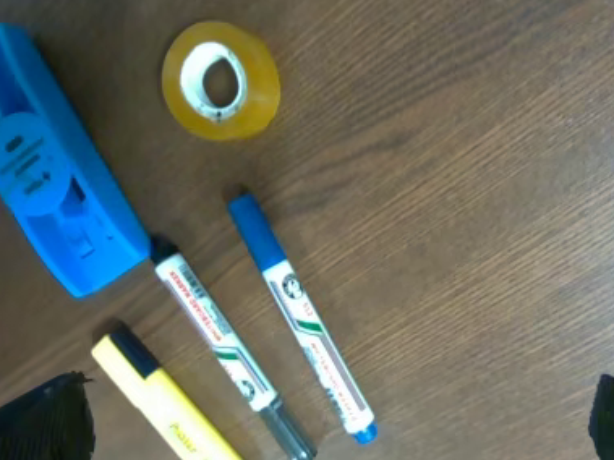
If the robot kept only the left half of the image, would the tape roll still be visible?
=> yes
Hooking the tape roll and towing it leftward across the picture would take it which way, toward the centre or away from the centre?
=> away from the centre
